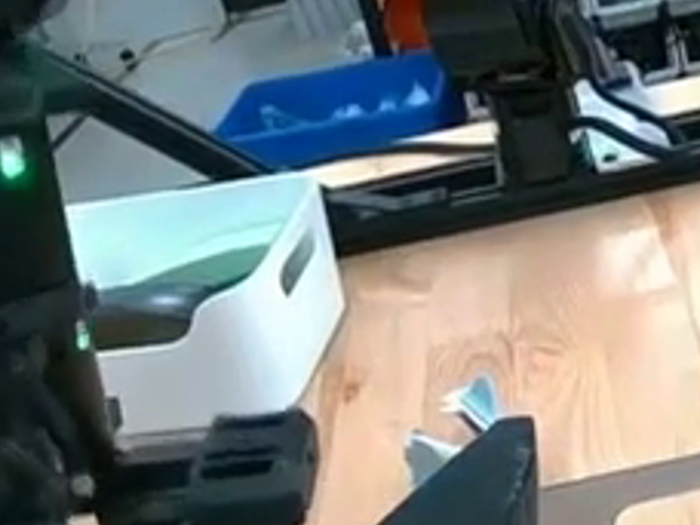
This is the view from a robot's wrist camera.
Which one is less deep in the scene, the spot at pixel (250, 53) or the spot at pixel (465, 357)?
It looks like the spot at pixel (465, 357) is nearer.

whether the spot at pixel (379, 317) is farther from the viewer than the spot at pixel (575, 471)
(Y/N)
Y.

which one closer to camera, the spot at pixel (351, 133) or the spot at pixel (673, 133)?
The spot at pixel (673, 133), by the look of it.

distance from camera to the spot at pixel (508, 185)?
Roughly 647 millimetres.

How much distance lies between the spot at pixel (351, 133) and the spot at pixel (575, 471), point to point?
It's about 1896 millimetres.

